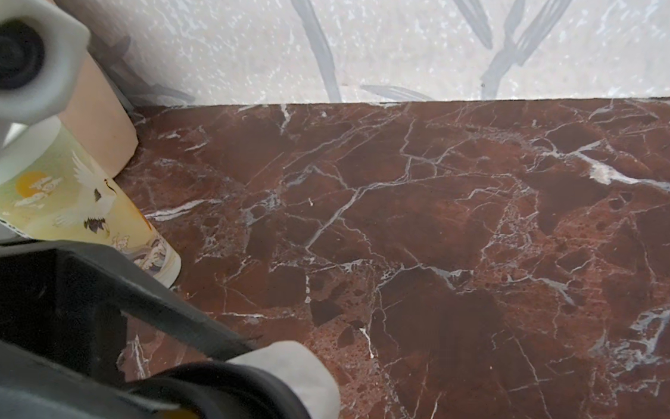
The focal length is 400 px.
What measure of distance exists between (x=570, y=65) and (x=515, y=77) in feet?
0.19

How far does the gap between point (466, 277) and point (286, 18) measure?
367 mm

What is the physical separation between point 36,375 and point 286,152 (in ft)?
1.37

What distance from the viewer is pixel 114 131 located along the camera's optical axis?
590mm

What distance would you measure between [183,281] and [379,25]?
32.9 centimetres

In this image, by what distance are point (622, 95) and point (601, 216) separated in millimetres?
169

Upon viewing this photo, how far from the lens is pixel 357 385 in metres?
0.28

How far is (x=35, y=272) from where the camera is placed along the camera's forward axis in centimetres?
14.9

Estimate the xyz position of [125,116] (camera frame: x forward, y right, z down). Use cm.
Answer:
(61.6, -27.2, -11.1)

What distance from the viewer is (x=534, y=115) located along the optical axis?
39.8cm

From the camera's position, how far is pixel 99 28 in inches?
25.72

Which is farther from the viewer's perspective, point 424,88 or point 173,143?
point 173,143

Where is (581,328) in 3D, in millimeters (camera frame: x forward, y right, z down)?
(248, 171, 77)

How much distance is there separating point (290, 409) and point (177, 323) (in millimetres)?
62

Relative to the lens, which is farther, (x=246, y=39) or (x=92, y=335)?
(x=246, y=39)

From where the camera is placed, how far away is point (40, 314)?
0.15 m

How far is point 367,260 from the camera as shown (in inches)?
13.96

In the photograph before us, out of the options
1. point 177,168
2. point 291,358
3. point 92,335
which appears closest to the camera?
point 291,358

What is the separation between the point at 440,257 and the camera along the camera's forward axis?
12.96 inches

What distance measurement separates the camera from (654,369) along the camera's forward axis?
0.706 ft

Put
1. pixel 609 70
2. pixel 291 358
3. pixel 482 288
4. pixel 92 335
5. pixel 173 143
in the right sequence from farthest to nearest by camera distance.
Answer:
1. pixel 173 143
2. pixel 609 70
3. pixel 482 288
4. pixel 92 335
5. pixel 291 358

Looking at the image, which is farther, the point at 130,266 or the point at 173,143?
the point at 173,143

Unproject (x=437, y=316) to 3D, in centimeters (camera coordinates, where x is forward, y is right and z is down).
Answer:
(29.6, 8.0, 7.8)
